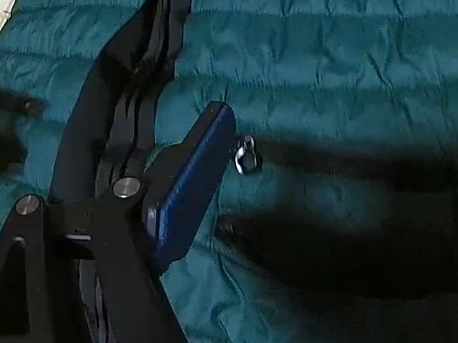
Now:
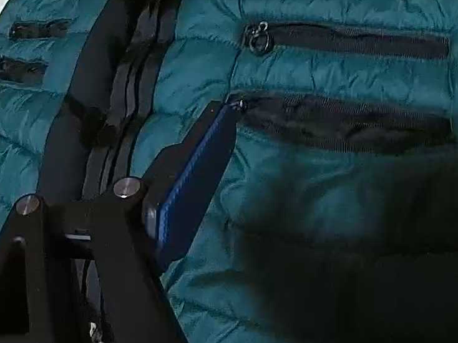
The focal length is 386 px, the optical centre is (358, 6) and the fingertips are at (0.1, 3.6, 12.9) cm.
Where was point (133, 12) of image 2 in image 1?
[110, 103]
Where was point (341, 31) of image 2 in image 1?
[337, 153]
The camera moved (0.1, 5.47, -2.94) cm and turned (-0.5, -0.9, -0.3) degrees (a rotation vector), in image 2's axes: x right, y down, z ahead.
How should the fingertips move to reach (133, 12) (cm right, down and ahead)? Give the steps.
Same point in image 1: (110, 103)
Lens distortion: too large to triangulate
Depth by eye ≈ 23.3 cm
Right of the camera ≈ -15.4 cm
Down from the camera ≈ 0.4 cm
From the fingertips = (right, down, depth) - fingertips = (-15.4, 0.4, 23.3) - (0.1, 3.6, 12.9) = (-15.5, -3.2, 10.4) cm
Between the fingers? no
